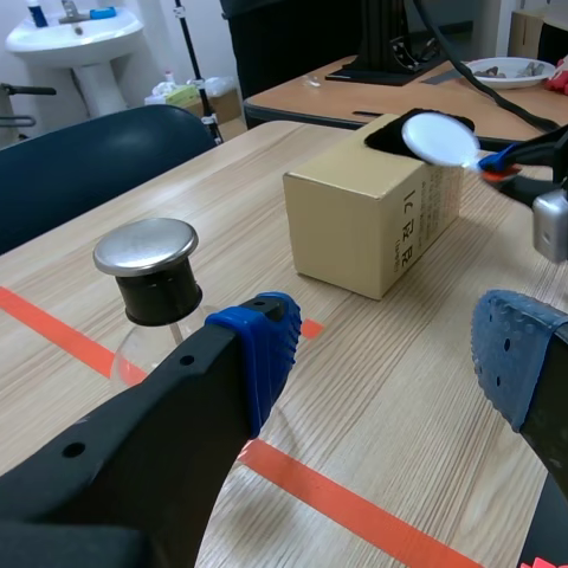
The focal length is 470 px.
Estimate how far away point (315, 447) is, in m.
0.309
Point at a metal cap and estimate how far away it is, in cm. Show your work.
Position in the image: (144, 247)
Edge pixels: (95, 260), (197, 234)
Size in the image = √((197 - 95)² + (260 - 234)²) = 105 px
Physical size ≈ 4.8 cm
Depth = focal length × physical size / size in the image = 470 × 4.8 / 105 = 21.5 cm
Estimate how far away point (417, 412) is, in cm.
32.6
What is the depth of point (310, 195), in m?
0.396
